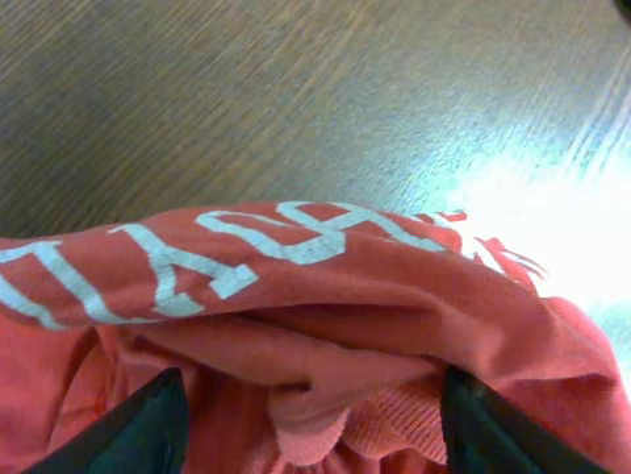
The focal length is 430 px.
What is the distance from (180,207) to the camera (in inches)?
7.14

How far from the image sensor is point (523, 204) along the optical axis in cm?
24.5

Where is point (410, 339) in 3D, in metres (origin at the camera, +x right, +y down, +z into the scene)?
(0.020, 0.021, 0.089)

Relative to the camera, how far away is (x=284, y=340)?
0.092 meters

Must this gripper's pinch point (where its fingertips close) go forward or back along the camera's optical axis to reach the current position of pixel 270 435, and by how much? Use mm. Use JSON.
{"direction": "forward", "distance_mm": 25}

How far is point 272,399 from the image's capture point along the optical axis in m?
0.096

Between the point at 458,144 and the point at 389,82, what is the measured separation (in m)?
0.051

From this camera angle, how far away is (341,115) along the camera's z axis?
214 mm

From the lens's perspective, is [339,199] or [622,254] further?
[622,254]

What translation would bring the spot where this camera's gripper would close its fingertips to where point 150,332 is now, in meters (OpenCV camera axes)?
(-0.038, -0.012, 0.005)

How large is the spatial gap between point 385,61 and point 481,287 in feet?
0.568

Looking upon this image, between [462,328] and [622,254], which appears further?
[622,254]

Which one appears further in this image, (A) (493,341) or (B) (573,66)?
(B) (573,66)

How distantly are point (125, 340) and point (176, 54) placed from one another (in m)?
0.135

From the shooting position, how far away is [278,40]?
0.685 feet

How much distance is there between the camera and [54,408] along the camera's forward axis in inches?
5.67

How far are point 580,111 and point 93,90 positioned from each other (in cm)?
28.1

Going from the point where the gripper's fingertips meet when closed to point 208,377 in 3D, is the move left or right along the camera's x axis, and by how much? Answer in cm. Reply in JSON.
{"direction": "left", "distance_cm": 2.9}

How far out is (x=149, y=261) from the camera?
91 millimetres

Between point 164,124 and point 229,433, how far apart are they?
5.07 inches

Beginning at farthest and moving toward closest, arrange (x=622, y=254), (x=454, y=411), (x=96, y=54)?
(x=622, y=254) > (x=96, y=54) > (x=454, y=411)

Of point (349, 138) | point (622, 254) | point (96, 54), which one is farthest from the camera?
point (622, 254)

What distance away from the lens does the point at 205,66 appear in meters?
0.194

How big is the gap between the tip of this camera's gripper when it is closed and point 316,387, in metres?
0.007

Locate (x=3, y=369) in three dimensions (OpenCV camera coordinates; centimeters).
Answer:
(-10.1, 4.3, 13.7)

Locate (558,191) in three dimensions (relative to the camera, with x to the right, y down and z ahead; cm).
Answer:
(14.6, -2.7, 25.6)

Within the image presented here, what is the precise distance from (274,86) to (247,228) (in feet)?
0.424
